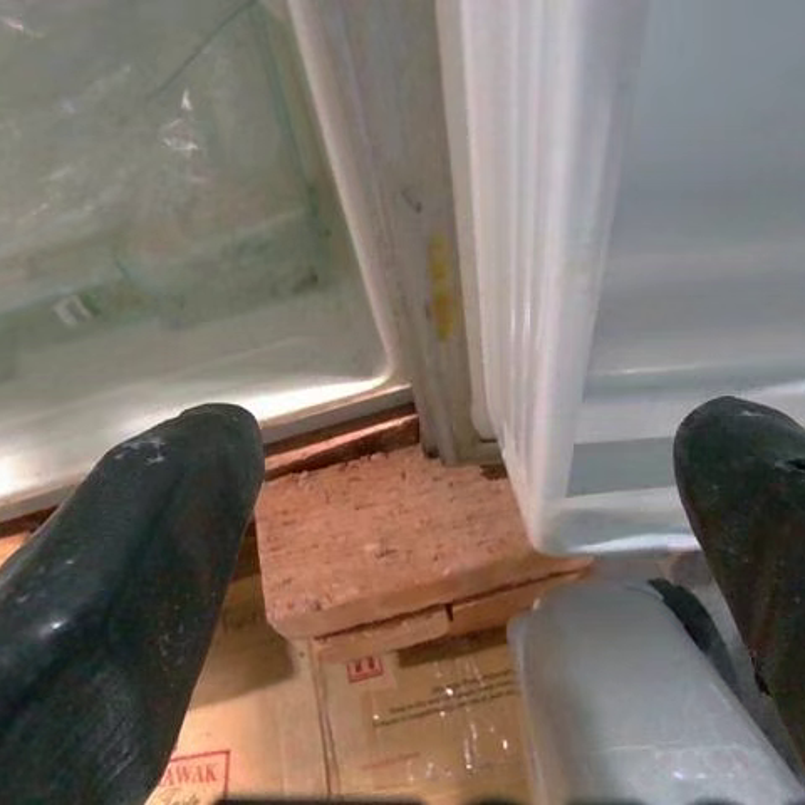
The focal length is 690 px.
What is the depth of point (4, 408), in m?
0.425
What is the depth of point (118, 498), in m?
0.067
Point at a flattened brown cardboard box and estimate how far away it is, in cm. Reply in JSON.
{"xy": [411, 713], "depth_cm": 52.1}
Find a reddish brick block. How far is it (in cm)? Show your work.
Location: (384, 544)
Edge pixels: (387, 451), (429, 607)
Span in the image = √((429 - 387)² + (607 - 451)²) = 162 px
Physical span ≈ 9.8 cm
Depth = focal length × physical span / span in the image = 690 × 9.8 / 162 = 41.7 cm
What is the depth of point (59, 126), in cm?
32.4
